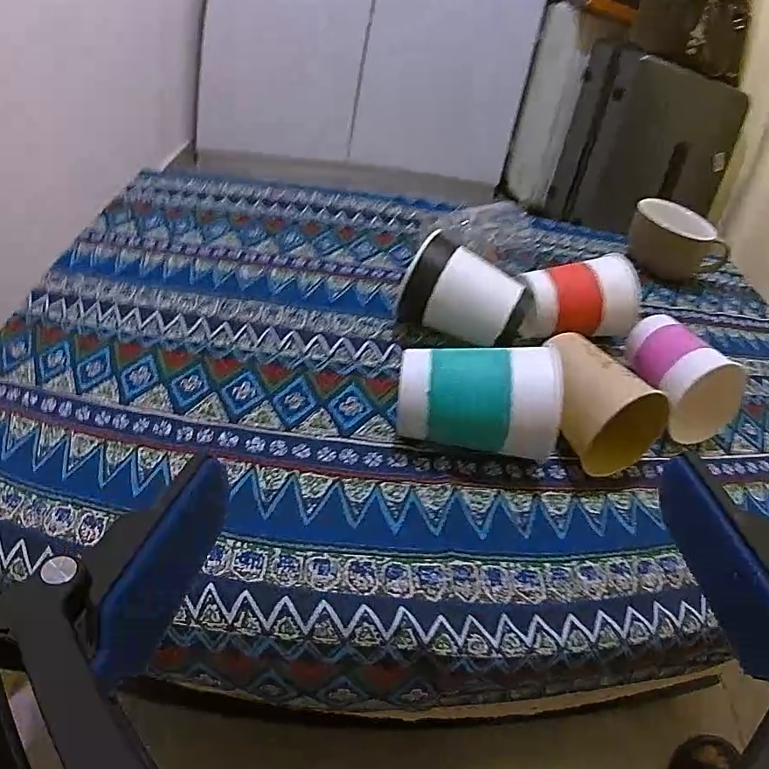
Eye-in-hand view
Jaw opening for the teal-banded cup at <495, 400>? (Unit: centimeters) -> About 5.9 centimeters across.
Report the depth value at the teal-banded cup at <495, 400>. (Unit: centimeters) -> It's 29.5 centimeters away.
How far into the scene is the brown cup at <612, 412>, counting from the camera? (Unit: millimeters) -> Looks like 298 millimeters.
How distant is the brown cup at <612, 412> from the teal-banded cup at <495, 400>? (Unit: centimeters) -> Somewhere around 6.9 centimeters.
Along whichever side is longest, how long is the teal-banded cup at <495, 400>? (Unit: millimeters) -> 91 millimeters.
